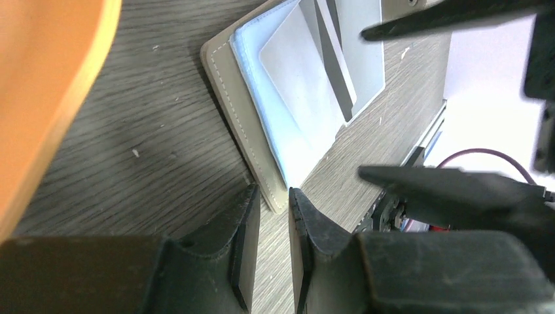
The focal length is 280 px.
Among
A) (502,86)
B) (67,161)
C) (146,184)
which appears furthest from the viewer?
(502,86)

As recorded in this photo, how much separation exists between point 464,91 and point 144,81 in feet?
2.120

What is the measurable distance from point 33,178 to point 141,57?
0.065 metres

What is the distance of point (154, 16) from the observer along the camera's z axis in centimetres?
9.4

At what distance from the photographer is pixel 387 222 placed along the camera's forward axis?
35.2cm

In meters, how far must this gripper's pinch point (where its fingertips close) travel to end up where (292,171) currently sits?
0.019

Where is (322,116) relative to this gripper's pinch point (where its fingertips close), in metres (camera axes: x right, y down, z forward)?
(0.030, -0.043, 0.021)

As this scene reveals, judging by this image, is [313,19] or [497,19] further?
[313,19]

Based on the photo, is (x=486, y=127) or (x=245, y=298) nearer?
(x=245, y=298)

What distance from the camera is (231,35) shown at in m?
0.113

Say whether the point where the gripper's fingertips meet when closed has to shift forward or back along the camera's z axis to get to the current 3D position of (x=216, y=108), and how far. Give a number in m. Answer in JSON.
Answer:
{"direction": "back", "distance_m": 0.027}

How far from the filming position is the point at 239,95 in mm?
123

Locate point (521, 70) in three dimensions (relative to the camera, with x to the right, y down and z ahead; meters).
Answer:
(0.437, -0.157, 0.499)

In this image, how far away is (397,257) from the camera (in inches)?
1.28

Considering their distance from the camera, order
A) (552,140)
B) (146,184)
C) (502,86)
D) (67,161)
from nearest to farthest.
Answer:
(67,161) < (146,184) < (552,140) < (502,86)

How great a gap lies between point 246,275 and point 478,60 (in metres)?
0.625

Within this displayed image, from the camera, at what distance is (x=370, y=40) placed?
0.461 feet

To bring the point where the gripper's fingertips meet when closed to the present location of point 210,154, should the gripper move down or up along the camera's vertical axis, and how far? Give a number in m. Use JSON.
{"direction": "up", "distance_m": 0.020}

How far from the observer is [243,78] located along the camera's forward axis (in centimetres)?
12.1

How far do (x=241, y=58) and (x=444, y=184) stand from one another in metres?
0.111

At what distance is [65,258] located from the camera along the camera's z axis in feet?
0.107

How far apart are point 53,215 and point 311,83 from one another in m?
0.125

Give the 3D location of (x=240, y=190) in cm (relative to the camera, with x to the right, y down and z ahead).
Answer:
(-1.9, 1.6, 14.4)

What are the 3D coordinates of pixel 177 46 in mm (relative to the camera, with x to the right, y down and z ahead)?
(-36, -41, 102)

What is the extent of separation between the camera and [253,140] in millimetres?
137

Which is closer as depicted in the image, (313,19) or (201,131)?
(201,131)

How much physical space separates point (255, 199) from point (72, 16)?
95mm
